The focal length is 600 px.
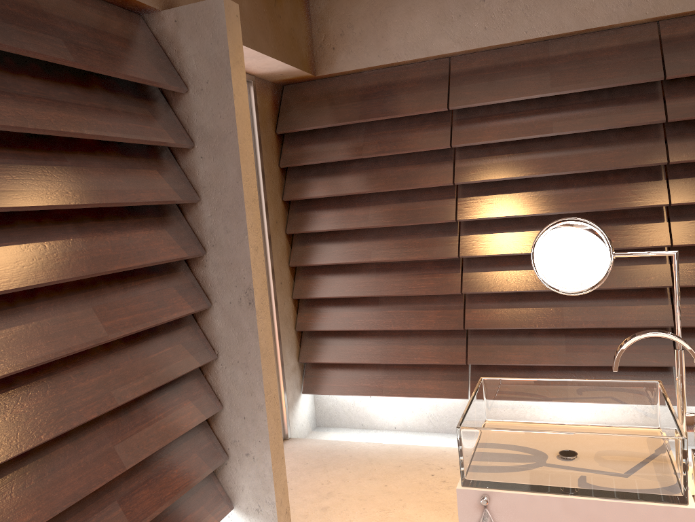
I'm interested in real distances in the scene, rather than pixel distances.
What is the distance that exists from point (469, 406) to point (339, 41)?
2.50 meters

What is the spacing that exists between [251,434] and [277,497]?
252 millimetres

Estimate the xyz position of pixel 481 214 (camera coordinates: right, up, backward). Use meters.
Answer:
(0.68, 0.24, -3.06)

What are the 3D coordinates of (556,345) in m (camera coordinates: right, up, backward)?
(1.06, -0.43, -3.05)

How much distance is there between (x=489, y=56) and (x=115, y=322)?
230cm

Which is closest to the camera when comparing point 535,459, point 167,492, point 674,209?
point 535,459

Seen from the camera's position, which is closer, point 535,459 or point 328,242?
point 535,459

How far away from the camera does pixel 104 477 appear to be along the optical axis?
1645mm

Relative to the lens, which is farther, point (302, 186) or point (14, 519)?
point (302, 186)

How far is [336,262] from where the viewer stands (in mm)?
3362

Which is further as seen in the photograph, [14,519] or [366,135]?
[366,135]

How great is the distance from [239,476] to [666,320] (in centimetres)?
205

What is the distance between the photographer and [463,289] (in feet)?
10.3

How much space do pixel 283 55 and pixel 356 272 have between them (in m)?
1.22

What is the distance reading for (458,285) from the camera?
316 cm

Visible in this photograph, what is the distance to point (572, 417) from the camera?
145 centimetres

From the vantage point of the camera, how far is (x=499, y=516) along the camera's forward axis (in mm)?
1189

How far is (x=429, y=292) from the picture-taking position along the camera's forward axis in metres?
3.20

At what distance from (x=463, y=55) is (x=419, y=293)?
49.9 inches

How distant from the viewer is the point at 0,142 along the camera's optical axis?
4.91 ft

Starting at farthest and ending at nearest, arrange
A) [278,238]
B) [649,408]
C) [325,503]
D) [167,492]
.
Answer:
[278,238] > [325,503] > [167,492] > [649,408]

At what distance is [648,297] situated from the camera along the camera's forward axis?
290 cm

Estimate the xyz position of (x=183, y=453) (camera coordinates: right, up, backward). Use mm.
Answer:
(-558, -655, -2048)
